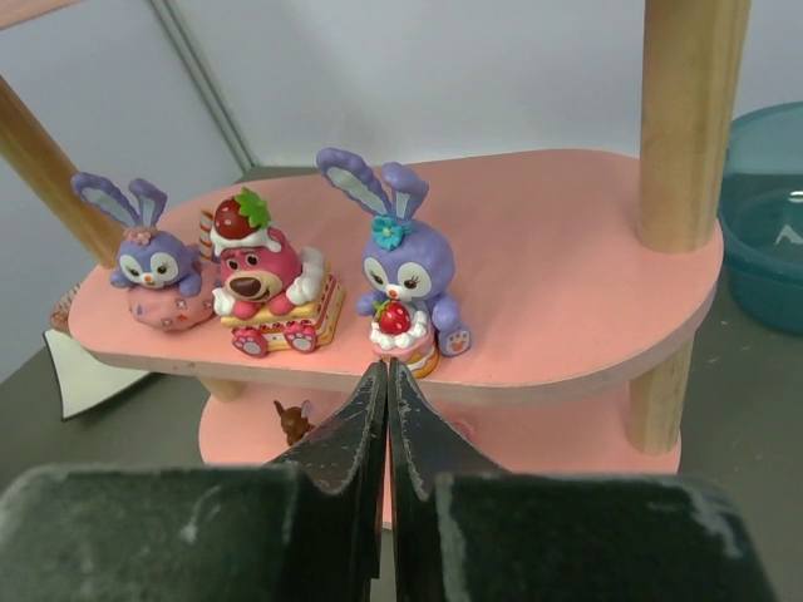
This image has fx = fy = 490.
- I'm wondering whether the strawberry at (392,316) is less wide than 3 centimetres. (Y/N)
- Y
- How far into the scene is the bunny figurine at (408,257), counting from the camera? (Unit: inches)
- about 7.0 inches
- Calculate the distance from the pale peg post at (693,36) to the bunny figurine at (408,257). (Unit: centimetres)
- about 11.5 centimetres
